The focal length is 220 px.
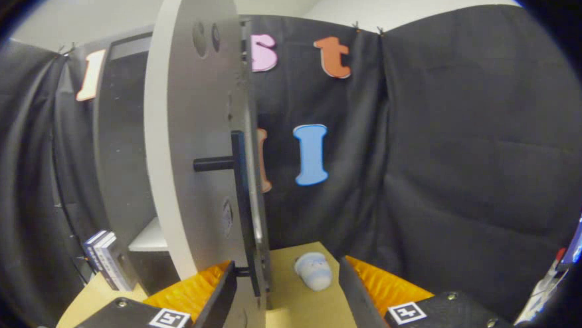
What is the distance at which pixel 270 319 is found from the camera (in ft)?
1.620

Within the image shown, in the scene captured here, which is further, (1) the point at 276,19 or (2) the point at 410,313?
(1) the point at 276,19

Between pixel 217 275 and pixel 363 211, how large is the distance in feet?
3.031

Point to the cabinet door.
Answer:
(188, 149)

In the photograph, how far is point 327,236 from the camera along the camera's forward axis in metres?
0.918

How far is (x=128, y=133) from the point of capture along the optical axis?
51.5 centimetres

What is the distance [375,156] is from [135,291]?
1.229 metres

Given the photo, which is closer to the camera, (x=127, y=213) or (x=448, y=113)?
(x=127, y=213)

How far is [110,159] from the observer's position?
1.311ft

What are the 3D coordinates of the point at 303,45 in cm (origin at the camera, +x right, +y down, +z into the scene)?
(5.4, -57.0, 78.6)

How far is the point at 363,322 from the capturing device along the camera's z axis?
7.6 cm

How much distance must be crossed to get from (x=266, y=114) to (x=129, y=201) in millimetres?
576

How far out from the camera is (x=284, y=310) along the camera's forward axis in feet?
1.757

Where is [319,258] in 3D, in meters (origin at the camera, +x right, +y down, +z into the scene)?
(0.084, 0.305, 0.560)

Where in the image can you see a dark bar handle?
[239,209]

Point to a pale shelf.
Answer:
(148, 239)

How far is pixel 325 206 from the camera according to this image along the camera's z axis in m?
0.889

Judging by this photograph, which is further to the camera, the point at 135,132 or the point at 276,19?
the point at 276,19

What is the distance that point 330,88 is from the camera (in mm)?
844

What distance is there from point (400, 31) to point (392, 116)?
0.496 meters
